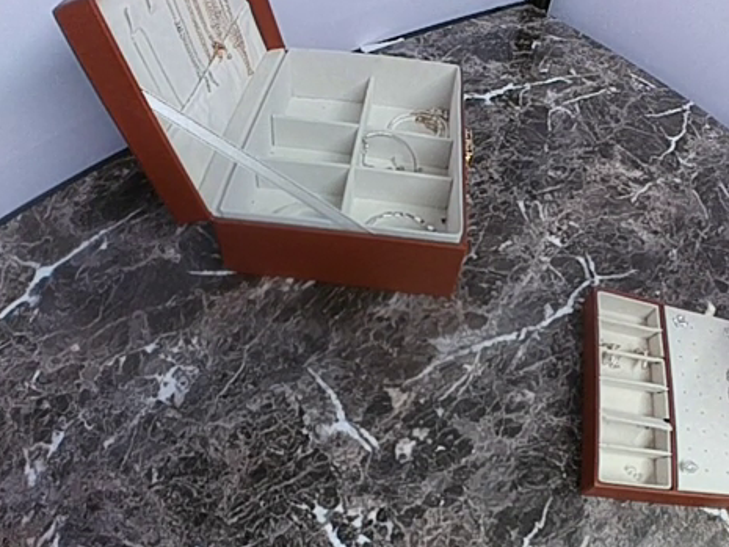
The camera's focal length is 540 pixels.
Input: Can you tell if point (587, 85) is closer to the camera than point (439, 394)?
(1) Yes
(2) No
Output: (2)
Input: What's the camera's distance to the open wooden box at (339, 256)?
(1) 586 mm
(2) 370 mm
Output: (2)
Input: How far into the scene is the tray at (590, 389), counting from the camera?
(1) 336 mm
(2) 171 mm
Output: (1)
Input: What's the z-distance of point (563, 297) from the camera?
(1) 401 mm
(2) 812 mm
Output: (1)
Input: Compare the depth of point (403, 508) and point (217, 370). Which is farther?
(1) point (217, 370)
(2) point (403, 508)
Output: (1)
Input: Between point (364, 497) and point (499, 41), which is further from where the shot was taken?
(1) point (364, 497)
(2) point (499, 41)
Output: (2)
